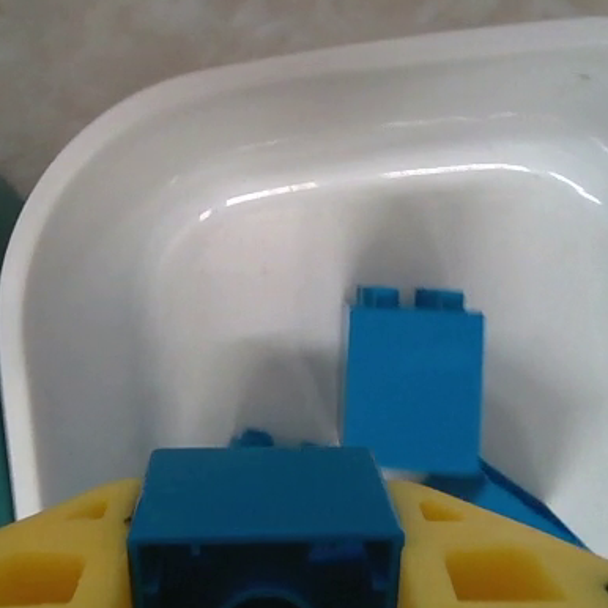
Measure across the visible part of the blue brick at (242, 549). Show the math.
Actual size ~ 3.0 cm
Edge pixels: (128, 549), (400, 549)
Size in pixels = 400 - 128 = 272 px
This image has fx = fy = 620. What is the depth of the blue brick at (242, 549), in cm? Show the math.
Depth = focal length * actual size / size in pixels = 620 * 3.0 / 272 = 6.8 cm
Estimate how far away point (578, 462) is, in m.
0.173
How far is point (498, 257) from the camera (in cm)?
17.3
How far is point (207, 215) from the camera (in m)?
0.175
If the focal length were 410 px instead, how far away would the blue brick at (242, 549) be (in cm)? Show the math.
Depth = focal length * actual size / size in pixels = 410 * 3.0 / 272 = 4.5 cm
